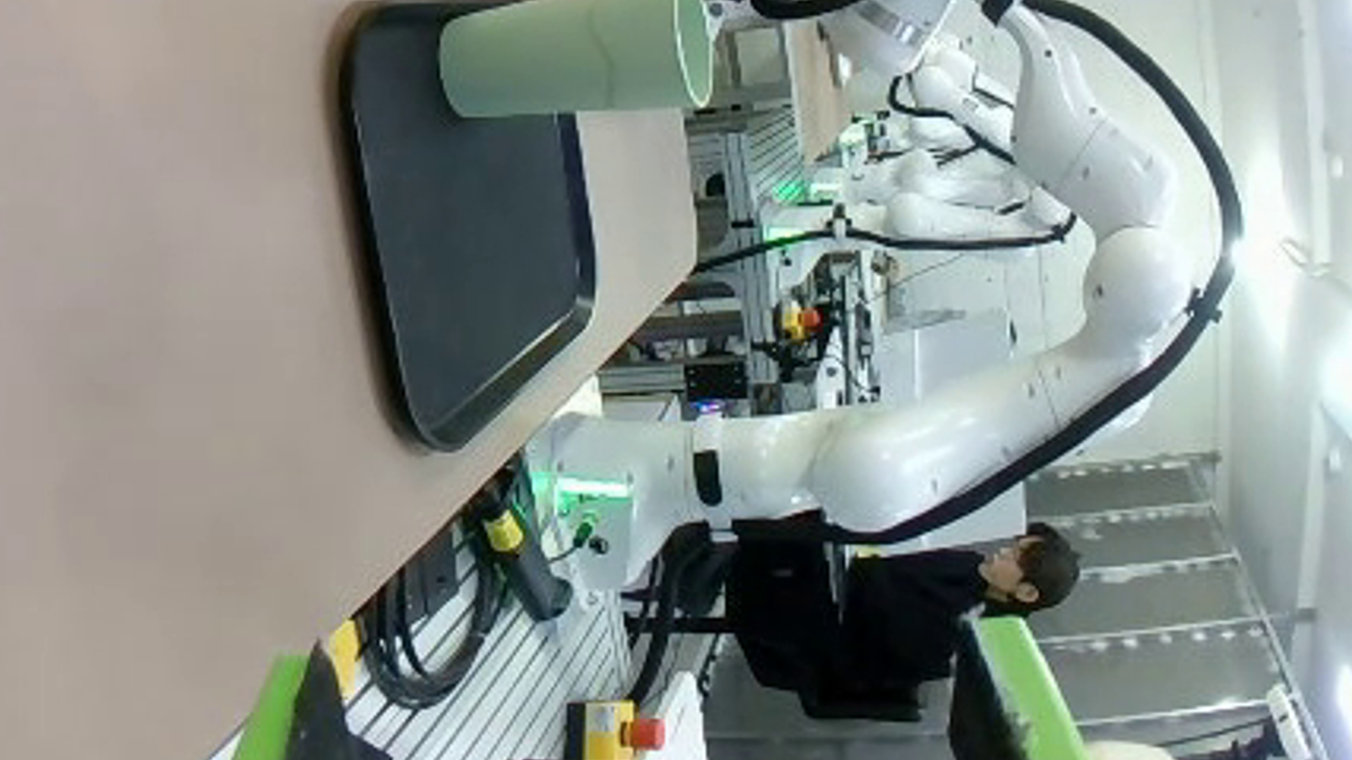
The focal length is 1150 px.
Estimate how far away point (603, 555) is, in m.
1.200
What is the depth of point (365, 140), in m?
0.601
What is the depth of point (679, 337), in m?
3.105
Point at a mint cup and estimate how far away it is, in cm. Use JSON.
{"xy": [625, 42], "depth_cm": 65.3}
